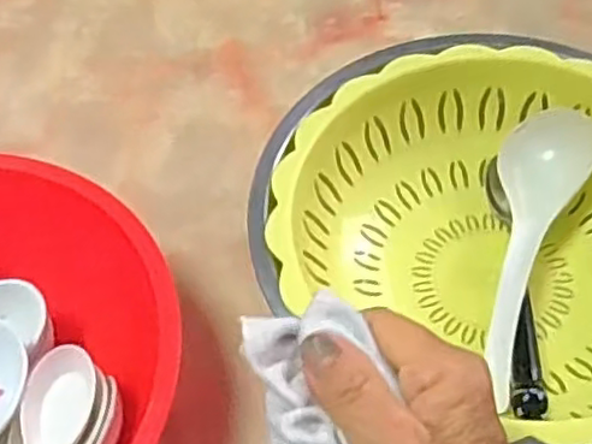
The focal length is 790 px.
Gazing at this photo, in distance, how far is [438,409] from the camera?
0.869ft

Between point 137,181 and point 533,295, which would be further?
point 137,181

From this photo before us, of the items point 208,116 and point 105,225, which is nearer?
point 105,225

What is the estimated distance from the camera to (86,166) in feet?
1.731

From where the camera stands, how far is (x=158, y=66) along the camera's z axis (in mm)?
588

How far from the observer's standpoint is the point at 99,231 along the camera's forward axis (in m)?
0.411

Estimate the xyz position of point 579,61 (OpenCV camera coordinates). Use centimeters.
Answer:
(17.1, -9.6, 47.1)

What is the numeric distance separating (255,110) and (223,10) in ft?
0.358

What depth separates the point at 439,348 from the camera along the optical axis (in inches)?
10.97

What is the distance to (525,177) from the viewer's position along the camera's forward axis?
1.539 ft

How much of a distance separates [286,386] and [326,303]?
3.6 centimetres

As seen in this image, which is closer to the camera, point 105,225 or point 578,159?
point 105,225

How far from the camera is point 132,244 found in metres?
0.399

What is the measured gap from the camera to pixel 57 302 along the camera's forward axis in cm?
42.1

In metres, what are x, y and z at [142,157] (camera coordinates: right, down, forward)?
(-0.102, -0.043, 0.536)

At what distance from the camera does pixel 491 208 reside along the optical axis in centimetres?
48.3

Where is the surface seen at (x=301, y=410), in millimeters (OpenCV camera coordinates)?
(2, 66, 269)

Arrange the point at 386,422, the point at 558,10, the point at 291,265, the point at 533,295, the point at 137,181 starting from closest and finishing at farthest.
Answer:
the point at 386,422 < the point at 291,265 < the point at 533,295 < the point at 137,181 < the point at 558,10

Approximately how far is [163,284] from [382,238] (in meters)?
0.149

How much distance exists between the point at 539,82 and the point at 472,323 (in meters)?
0.156

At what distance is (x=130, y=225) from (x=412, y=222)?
174 mm

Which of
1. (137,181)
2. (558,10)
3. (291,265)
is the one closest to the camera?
(291,265)

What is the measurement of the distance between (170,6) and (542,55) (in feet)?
0.973
